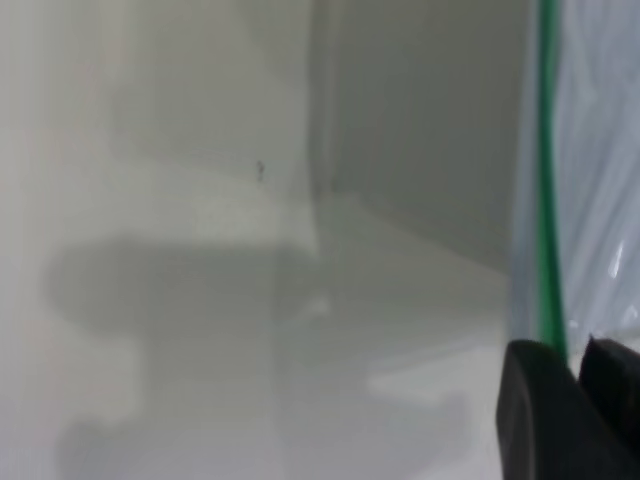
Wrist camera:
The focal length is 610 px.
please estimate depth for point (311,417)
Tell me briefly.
It's roughly 23.8cm from the lens.

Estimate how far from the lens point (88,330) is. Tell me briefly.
22.0cm from the camera.

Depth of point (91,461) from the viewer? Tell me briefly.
It's about 21.9cm away.

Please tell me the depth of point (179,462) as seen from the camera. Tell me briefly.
It's about 22.6cm away.

